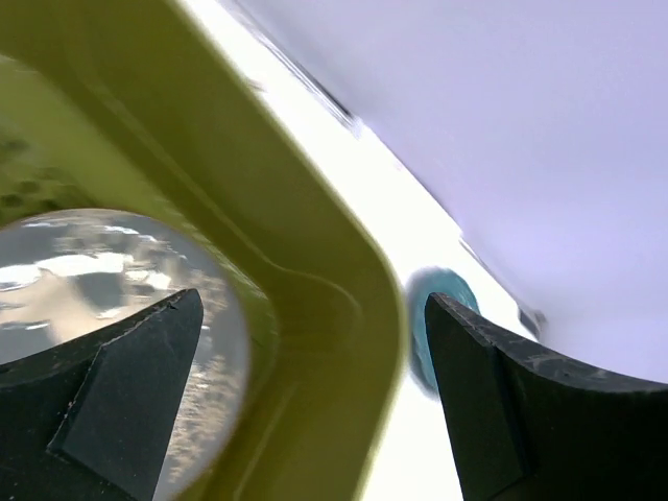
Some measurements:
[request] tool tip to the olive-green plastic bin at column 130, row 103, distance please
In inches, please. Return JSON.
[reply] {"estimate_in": 9}
